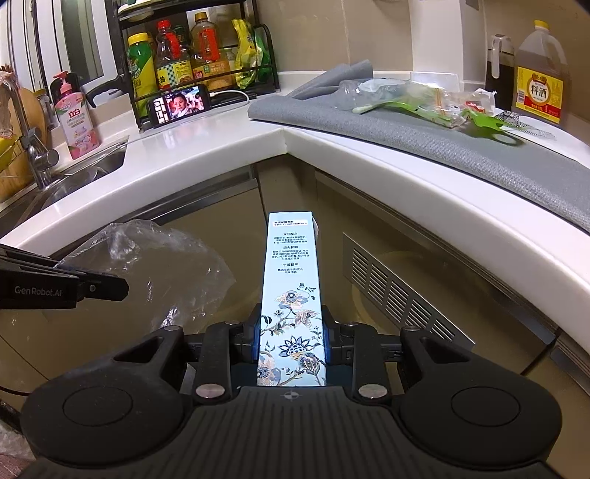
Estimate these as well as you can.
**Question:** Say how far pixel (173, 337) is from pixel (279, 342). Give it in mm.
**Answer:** About 48 millimeters.

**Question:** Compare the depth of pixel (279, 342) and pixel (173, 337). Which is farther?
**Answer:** Pixel (279, 342).

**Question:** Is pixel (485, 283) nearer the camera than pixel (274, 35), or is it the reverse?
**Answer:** Pixel (485, 283).

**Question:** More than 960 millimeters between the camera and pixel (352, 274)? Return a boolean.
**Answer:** False

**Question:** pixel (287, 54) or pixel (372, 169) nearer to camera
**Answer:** Pixel (372, 169).

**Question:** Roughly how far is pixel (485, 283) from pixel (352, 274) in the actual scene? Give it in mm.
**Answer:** About 230 millimeters.

